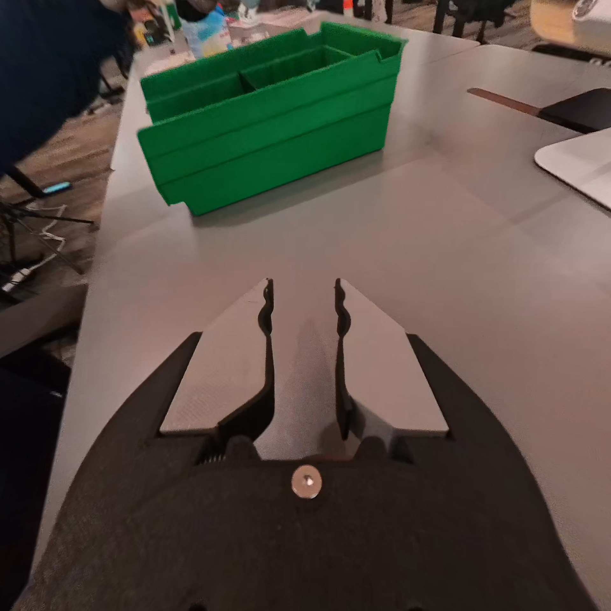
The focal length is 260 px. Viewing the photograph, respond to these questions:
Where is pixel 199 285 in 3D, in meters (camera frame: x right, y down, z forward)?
(-0.105, -0.019, 0.254)

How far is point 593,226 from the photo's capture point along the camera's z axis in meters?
0.219

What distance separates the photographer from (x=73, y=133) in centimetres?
320.0

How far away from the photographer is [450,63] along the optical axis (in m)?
0.478

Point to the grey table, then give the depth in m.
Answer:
(430, 264), 0.224 m

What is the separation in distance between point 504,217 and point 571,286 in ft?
0.281

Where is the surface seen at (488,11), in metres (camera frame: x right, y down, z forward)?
(1.352, -2.170, 1.893)

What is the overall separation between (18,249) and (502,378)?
274.6 centimetres

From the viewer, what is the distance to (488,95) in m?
0.384

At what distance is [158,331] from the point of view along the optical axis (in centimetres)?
22.9

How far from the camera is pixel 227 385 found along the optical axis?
74 millimetres

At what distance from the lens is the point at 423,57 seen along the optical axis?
0.520 m

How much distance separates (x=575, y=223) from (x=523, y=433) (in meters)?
0.198

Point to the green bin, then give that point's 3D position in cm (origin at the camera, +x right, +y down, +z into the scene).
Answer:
[264, 145], at (-4.5, -17.5, 28.1)

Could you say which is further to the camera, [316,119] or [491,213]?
[316,119]

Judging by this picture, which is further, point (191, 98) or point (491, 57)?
point (491, 57)

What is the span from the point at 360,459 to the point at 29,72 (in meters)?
0.432

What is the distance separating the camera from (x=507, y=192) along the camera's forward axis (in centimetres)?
26.0

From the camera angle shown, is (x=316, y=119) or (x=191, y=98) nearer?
(x=316, y=119)
